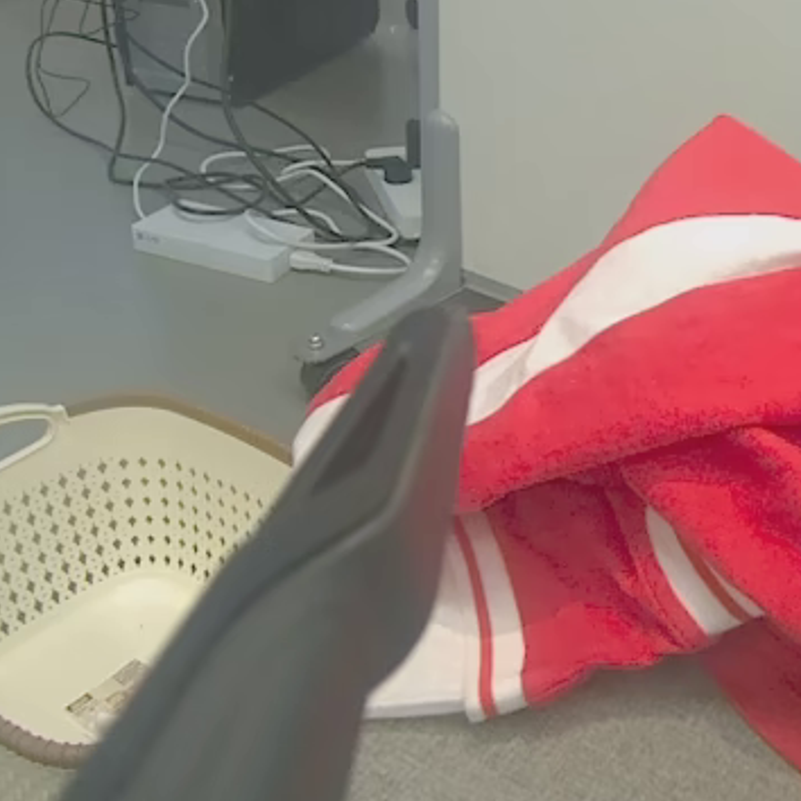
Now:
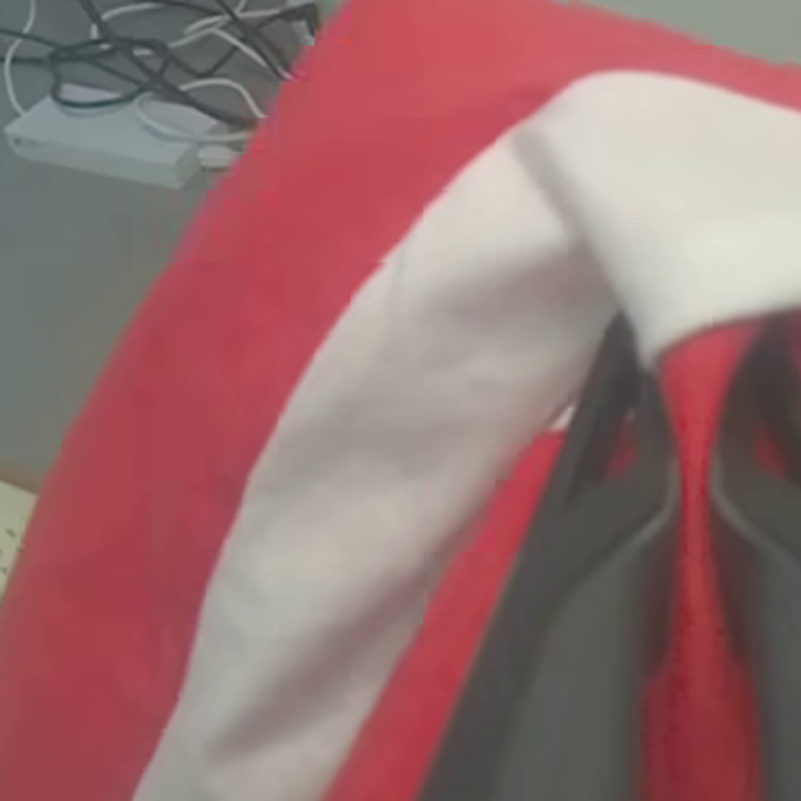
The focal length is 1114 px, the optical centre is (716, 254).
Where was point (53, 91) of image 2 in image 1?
[173, 203]
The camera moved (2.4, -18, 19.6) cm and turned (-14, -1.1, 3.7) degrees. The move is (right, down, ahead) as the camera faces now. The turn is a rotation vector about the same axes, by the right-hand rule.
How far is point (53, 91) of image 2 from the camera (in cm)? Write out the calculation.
Match in image 1: (173, 203)
Lens distortion: too large to triangulate
Depth by eye ≈ 113.0 cm
